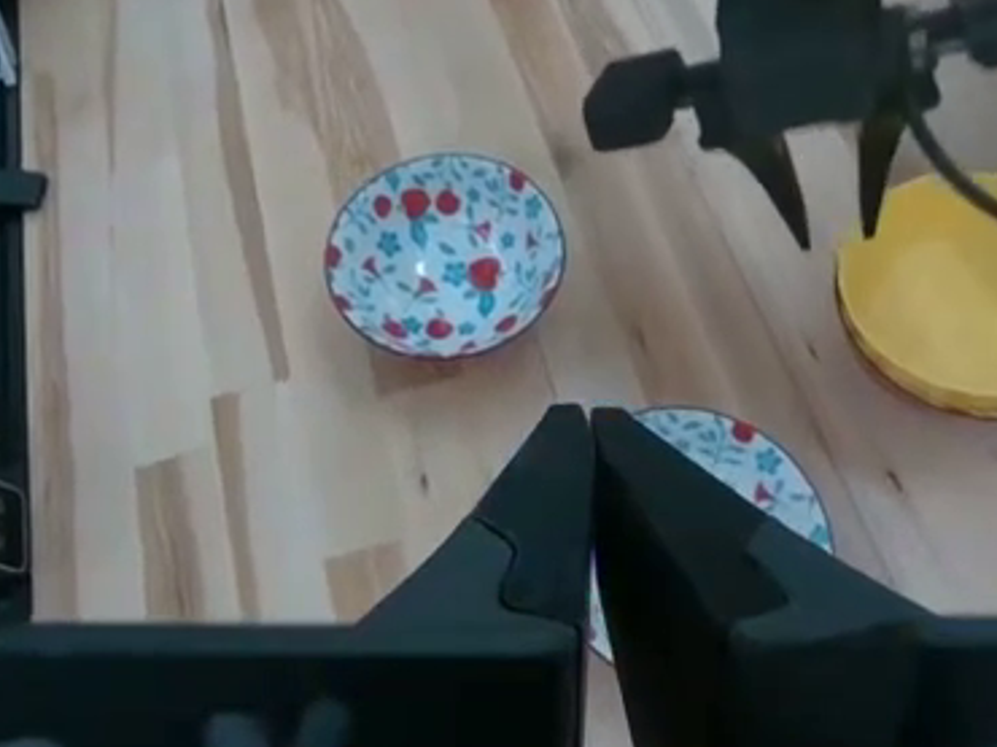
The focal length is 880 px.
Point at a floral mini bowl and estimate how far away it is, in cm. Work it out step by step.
Pixel: (448, 235)
Edge pixels: (324, 256), (564, 256)
Apparent span = 564 − 324 = 240 px
True span ≈ 12.2 cm
Distance = focal length × true span ÷ apparent span = 880 × 12.2 ÷ 240 = 44.7 cm
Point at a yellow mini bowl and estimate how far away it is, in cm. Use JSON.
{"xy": [979, 306], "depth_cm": 43.4}
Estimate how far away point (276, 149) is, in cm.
54.6
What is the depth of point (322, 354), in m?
0.477
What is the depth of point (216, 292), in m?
0.499
